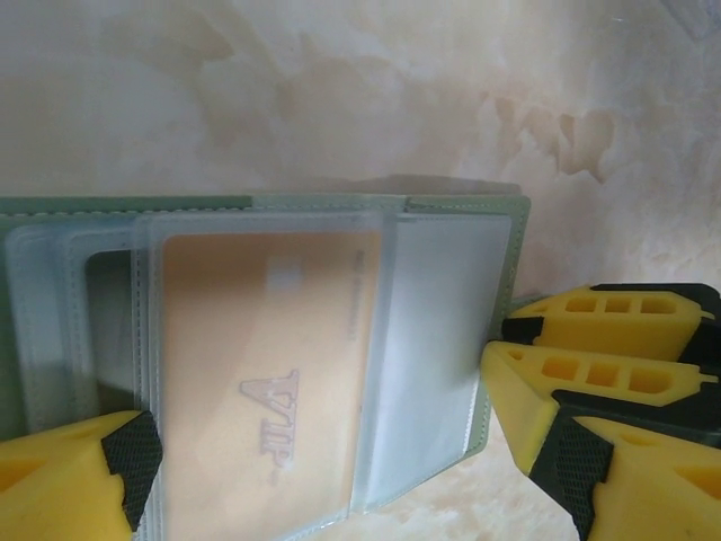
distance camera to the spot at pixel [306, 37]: 4.0 inches.
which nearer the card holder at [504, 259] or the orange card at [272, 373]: The orange card.
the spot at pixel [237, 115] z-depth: 3.8 inches.
